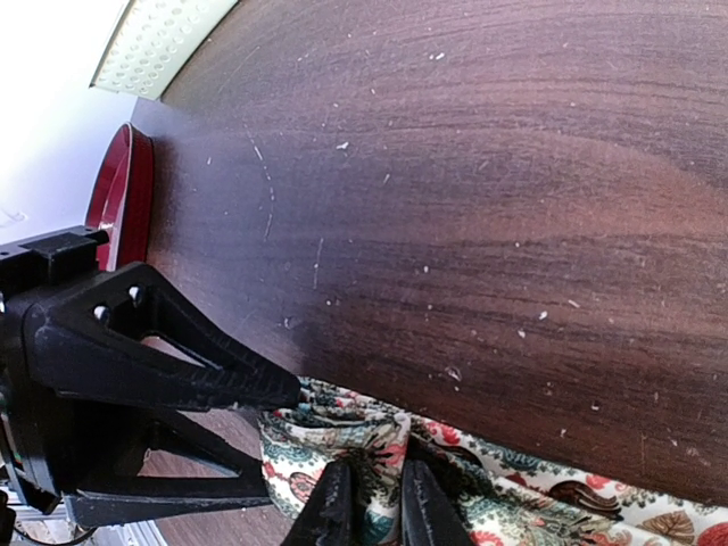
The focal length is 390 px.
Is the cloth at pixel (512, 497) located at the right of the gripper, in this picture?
Yes
